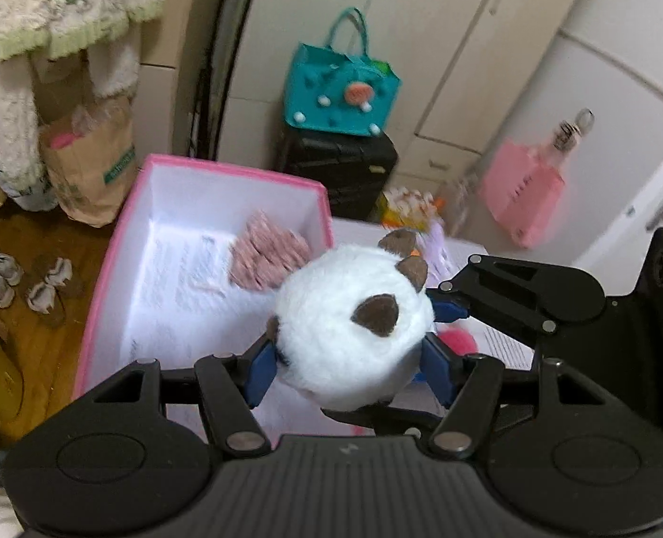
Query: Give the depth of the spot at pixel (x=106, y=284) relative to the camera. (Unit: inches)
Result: ~9.3 in
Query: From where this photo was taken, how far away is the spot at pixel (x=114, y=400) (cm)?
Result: ~7.2 cm
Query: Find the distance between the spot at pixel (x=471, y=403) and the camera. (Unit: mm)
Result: ~72 mm
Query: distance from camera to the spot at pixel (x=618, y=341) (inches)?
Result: ~4.9 in
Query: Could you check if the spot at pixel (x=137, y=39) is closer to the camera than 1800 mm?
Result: Yes
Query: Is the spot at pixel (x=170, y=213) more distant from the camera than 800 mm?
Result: No
